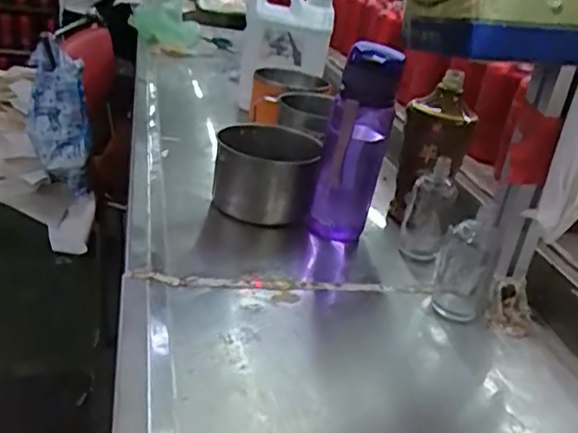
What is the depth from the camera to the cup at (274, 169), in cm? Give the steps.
Edge pixels: (213, 175), (316, 175)
Actual size parallel to the image plane: about 13.4 cm
Size in pixels = 316 - 213 = 103 px
Focal length: about 600 px
Distance from the camera = focal length * actual size / size in pixels = 600 * 13.4 / 103 = 78.1 cm
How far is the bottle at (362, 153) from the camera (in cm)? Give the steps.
Edge pixels: (381, 44), (329, 238)
Actual size parallel to the image plane: about 24.0 cm
Size in pixels = sqrt((381 - 329)^2 + (238 - 44)^2) = 201 px
Distance from the camera = focal length * actual size / size in pixels = 600 * 24.0 / 201 = 71.6 cm
